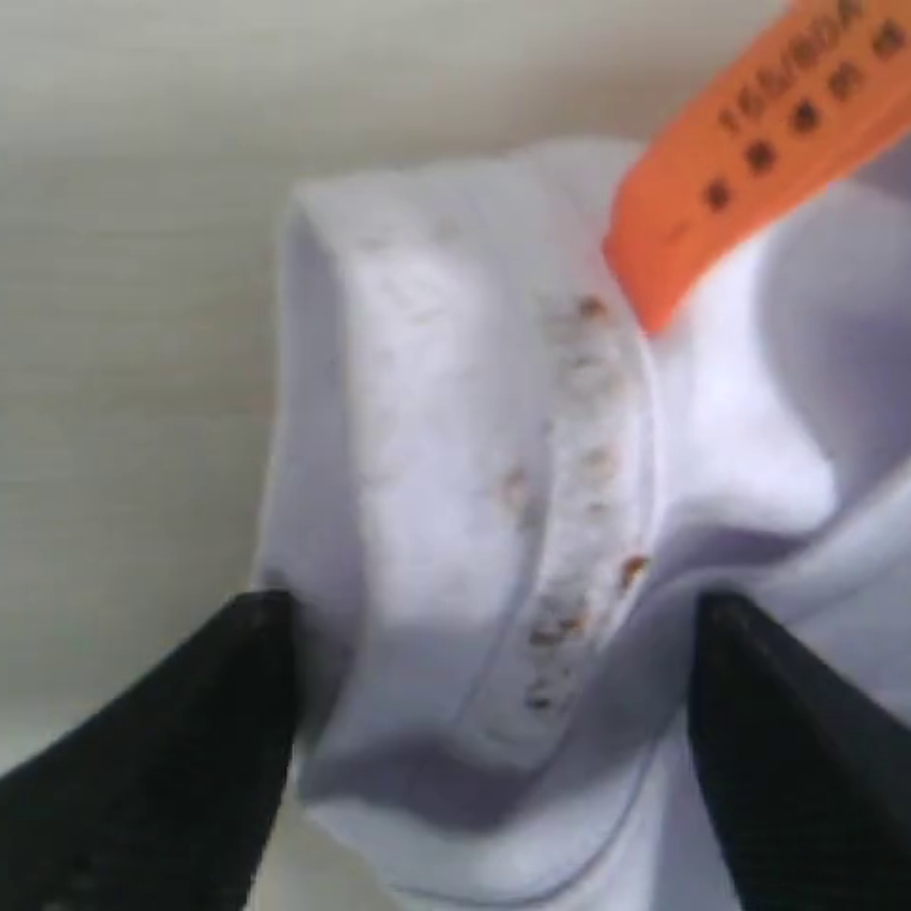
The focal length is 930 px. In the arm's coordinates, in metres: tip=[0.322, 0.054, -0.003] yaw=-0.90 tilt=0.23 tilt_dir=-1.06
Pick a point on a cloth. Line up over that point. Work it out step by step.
Cloth: at (896, 378)
Where the gripper would land: (502, 662)
Error right in the image ≈ 0.044 m
Error up in the image ≈ 0.038 m
Image right, in the arm's axes = (cos(yaw), sin(yaw)) = (cos(-0.90), sin(-0.90)) = (0.622, -0.783)
Image up, in the arm's axes = (-sin(yaw), cos(yaw)) = (0.783, 0.622)
Move = error right × image right + error up × image up = 0.044 × (0.622, -0.783) + 0.038 × (0.783, 0.622) = (0.057, -0.011) m
Goal = tip + move = (0.322, 0.054) + (0.057, -0.011) = (0.379, 0.043) m
Length of the move = √(0.057² + (-0.011)²) = 0.058 m
Already lined up (within 0.02 m)? 0.058 ≥ 0.02, so no
